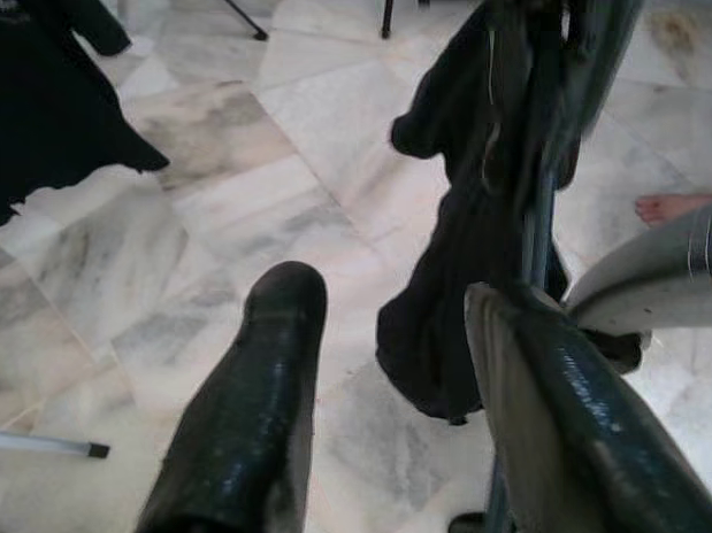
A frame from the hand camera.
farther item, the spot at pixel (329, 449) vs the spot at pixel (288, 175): the spot at pixel (288, 175)
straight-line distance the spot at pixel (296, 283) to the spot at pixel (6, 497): 1062 millimeters
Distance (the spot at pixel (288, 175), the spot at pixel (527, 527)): 1057 millimeters
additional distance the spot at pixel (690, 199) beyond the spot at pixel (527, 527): 892 millimeters
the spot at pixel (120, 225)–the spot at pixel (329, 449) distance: 689 millimeters
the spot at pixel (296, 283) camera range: 93 millimeters
